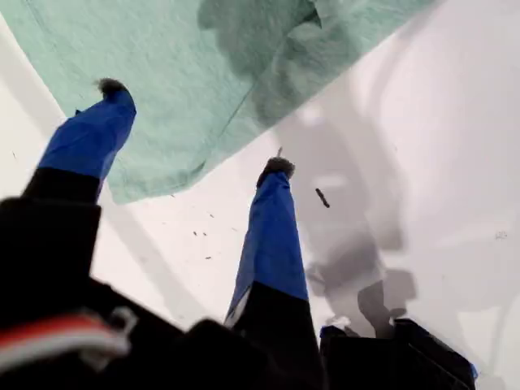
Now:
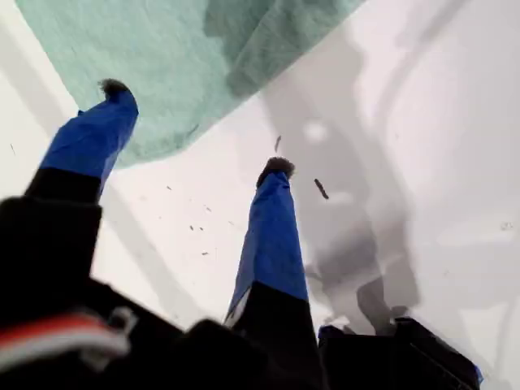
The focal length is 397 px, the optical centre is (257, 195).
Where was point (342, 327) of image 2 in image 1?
[343, 328]
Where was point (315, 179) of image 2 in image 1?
[317, 189]
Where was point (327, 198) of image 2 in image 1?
[328, 206]
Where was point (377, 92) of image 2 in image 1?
[376, 105]
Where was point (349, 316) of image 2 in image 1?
[350, 317]
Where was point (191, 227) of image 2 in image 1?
[194, 233]
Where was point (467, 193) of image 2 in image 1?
[463, 202]
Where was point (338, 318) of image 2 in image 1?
[339, 319]
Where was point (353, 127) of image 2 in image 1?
[352, 139]
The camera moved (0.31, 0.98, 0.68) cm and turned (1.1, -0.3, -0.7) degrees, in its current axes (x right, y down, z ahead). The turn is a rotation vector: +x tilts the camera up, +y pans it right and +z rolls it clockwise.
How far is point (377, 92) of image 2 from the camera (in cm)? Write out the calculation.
Match in image 1: (376, 105)
Lens distortion: small
Corrected for the turn = (376, 105) rotated by (-1.1, 0.3, 0.7) degrees = (379, 114)
Parallax in y = 114 - 92 = 22 px
Pixels from centre = 114 - 195 = -81 px
Depth = (focal length · move down - pixels from centre · move ahead) / parallax = (397 · 0.98 - (-81) · 0.68) / 22 = (389.06 - (-55.08)) / 22 = 444.14 / 22 = 20.2 cm
